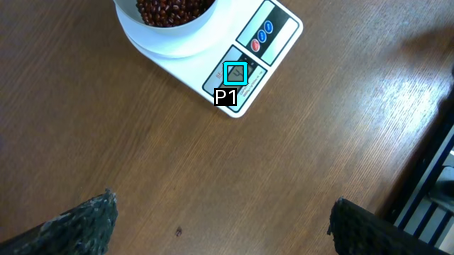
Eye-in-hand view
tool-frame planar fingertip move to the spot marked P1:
right by 0.4 in, up by 0.2 in
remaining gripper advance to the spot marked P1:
8.7 in
